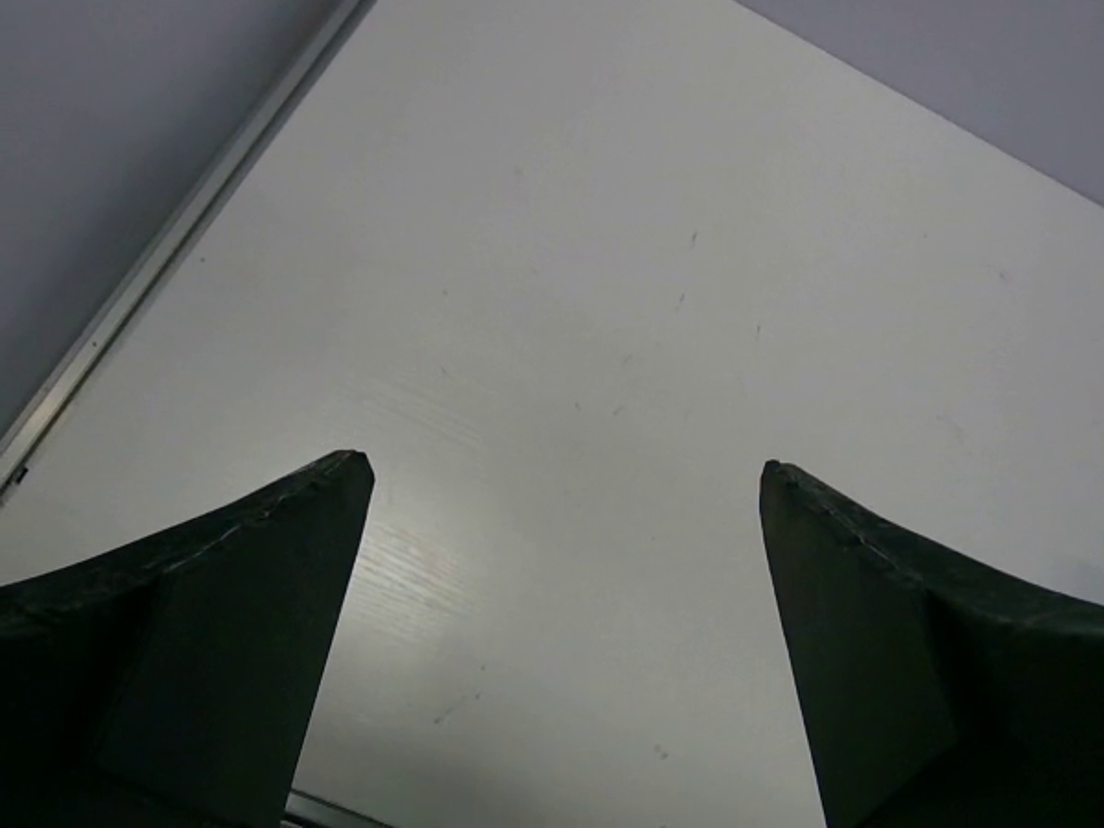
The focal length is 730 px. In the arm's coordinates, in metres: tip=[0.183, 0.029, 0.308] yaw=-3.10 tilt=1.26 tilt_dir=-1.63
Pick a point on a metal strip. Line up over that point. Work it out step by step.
Metal strip: pixel (185, 220)
Going straight down, the gripper lands at: (433, 598)
Gap right in the picture ≈ -0.175 m
Gap up in the picture ≈ 0.225 m
Picture right, in the arm's axes = (cos(yaw), sin(yaw)) = (cos(-3.10), sin(-3.10)) = (-0.999, -0.042)
Picture up, in the arm's axes = (-sin(yaw), cos(yaw)) = (0.042, -0.999)
Move = gap right × picture right + gap up × picture up = -0.175 × (-0.999, -0.042) + 0.225 × (0.042, -0.999) = (0.184, -0.217) m
New position = tip + move = (0.183, 0.029) + (0.184, -0.217) = (0.367, -0.188) m
Distance to move = √(0.184² + (-0.217)²) = 0.285 m
Lined up to begin with (within 0.02 m)? 0.285 ≥ 0.02, so no
